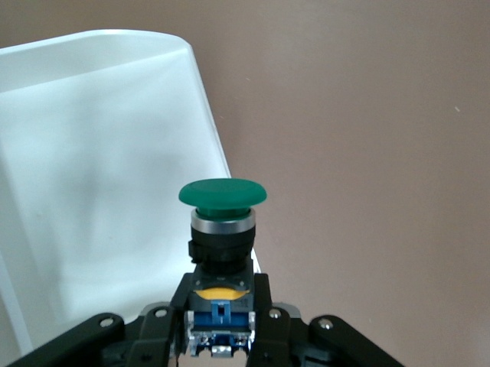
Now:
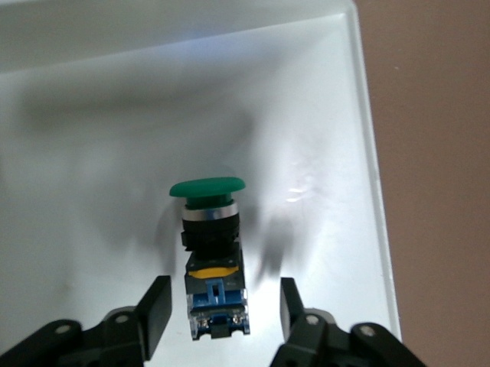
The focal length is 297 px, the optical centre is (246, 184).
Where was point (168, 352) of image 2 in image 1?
[106, 255]
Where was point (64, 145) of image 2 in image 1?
[32, 132]
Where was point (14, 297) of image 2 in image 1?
[2, 229]
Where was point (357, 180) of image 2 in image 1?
[211, 136]
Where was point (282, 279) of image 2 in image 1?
on the gripper
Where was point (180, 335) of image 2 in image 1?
[112, 242]
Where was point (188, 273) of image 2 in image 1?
moved
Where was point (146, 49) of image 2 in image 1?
[80, 74]
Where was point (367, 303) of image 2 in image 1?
hidden
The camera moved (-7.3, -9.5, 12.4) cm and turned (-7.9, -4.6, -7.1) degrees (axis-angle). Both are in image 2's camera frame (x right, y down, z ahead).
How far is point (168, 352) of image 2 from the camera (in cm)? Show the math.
Match in image 1: (106, 255)
Lens distortion: small
Without the rotation = (106, 255) rotated by (7.9, 4.6, 7.1) degrees = (132, 196)
Shift in y = 196 - 352 = -156 px
Pixels from centre = 196 - 184 = 12 px
Depth = (focal length × move down - pixels from centre × move ahead) / shift = (297 × (-9.5) - 12 × 12.4) / (-156) = (-2821.5 - 148.8) / (-156) = -2970.3 / (-156) = 19.0 cm
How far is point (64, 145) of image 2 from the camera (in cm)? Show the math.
Match in image 1: (32, 132)
Lens distortion: small
Without the rotation = (32, 132) rotated by (7.9, 4.6, 7.1) degrees = (69, 68)
Shift in y = 68 - 145 = -77 px
Pixels from centre = 68 - 184 = -116 px
Depth = (focal length × move down - pixels from centre × move ahead) / shift = (297 × (-9.5) - (-116) × 12.4) / (-77) = (-2821.5 - (-1438.4)) / (-77) = -1383.1 / (-77) = 18.0 cm
